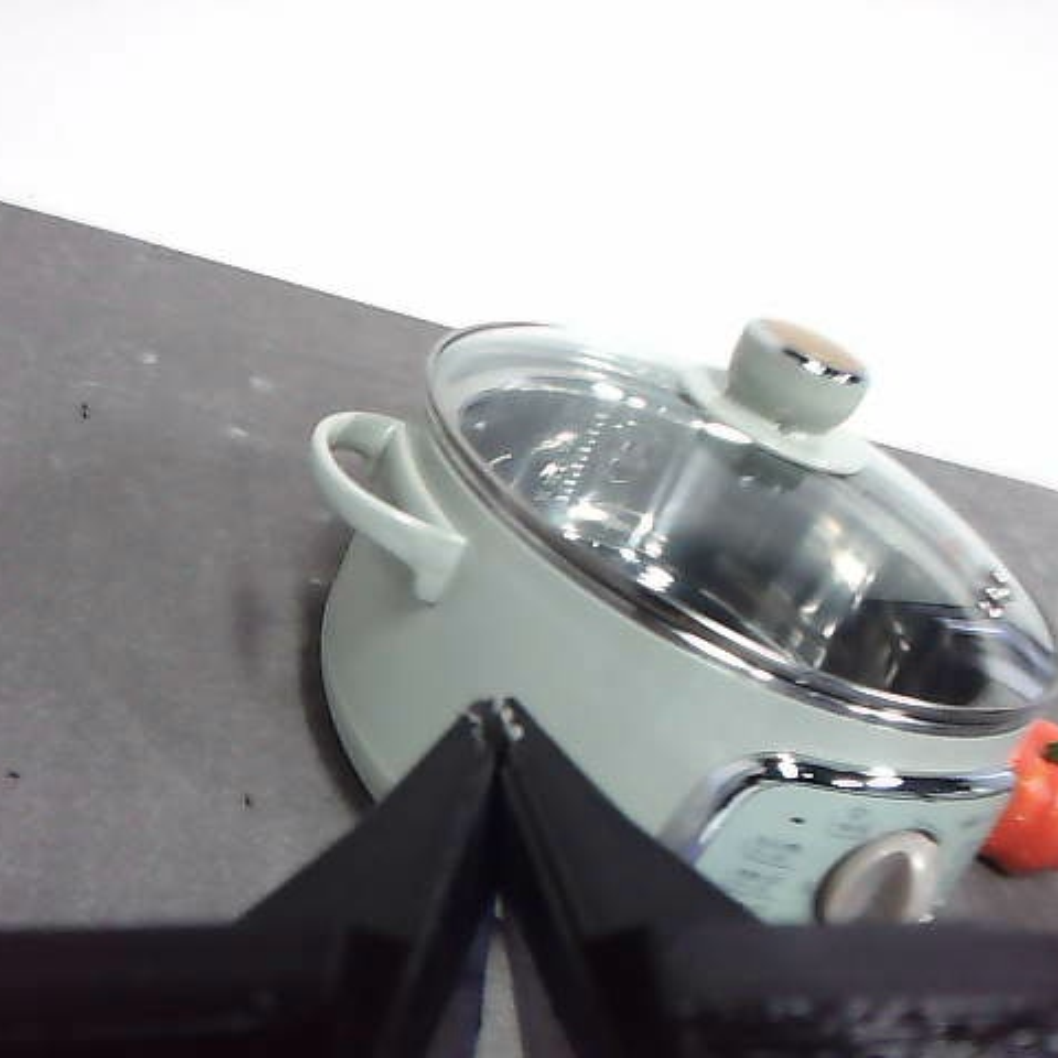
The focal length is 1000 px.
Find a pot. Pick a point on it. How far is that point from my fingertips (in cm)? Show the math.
Where the fingertips would meet: at (493, 732), depth ≈ 13.3 cm
Pot: at (622, 605), depth ≈ 26.0 cm
Ahead = object depth - fingertip depth = 26.0 - 13.3 = 12.7 cm
Right of the fingertips ≈ 3.3 cm
Down from the fingertips ≈ -0.7 cm
Straight-line distance = √(ahead² + right² + down²) = √(12.7² + 3.3² + (-0.7)²) = 13.1 cm
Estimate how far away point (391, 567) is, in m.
0.315
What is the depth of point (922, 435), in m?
1.055
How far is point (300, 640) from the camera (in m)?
0.417
